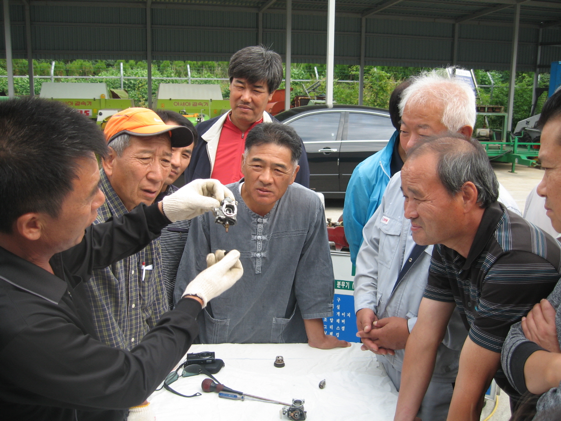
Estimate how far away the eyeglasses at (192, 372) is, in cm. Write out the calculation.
Edges: (156, 390), (222, 360)
True size ≈ 30.5 cm
Size in pixels = sqrt((222 - 156)^2 + (390 - 360)^2) = 72 px
Focal length ≈ 420 px
Distance = focal length * true size / size in pixels = 420 * 30.5 / 72 = 177.9 cm
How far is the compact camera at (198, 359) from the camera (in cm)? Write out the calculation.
Edges: (186, 360), (214, 356)
True size ≈ 12.6 cm
Size in pixels = sqrt((214 - 186)^2 + (360 - 356)^2) = 28 px
Distance = focal length * true size / size in pixels = 420 * 12.6 / 28 = 189.0 cm
